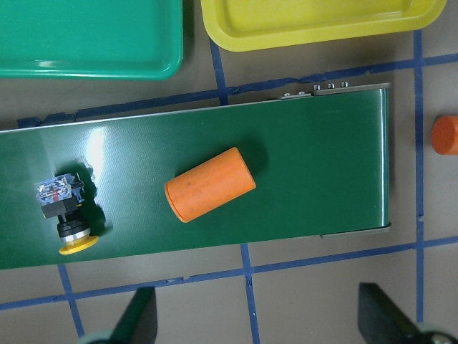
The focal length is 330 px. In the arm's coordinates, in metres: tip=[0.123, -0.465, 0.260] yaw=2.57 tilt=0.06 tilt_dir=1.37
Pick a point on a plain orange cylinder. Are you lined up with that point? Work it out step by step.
Plain orange cylinder: at (223, 178)
Going straight down, the gripper lands at: (238, 199)
Gap right in the picture ≈ -0.015 m
Gap up in the picture ≈ 0.024 m
Picture right, in the arm's axes = (cos(yaw), sin(yaw)) = (cos(2.57), sin(2.57)) = (-0.841, 0.541)
Picture up, in the arm's axes = (-sin(yaw), cos(yaw)) = (-0.541, -0.841)
Move = gap right × picture right + gap up × picture up = -0.015 × (-0.841, 0.541) + 0.024 × (-0.541, -0.841) = (0.000, -0.028) m
New position = tip + move = (0.123, -0.465) + (0.000, -0.028) = (0.123, -0.493) m
Length of the move = √(0.000² + (-0.028)²) = 0.028 m
Lined up (within 0.02 m)? 0.028 ≥ 0.02, so no
